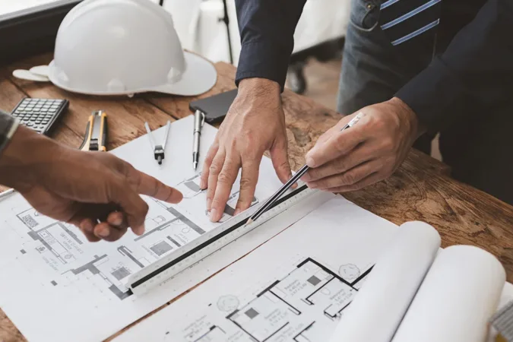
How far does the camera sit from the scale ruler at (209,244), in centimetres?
From where the picture was taken, the scale ruler at (209,244) is about 100.1 cm away.

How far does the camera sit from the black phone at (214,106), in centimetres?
From where the picture was taken, the black phone at (214,106) is about 132.3 cm away.

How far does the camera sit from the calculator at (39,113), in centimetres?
From where the picture was taken, the calculator at (39,113) is about 129.4 cm away.

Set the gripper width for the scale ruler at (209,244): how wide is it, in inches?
Width-wise, the scale ruler at (209,244) comes in at 1.0 in.

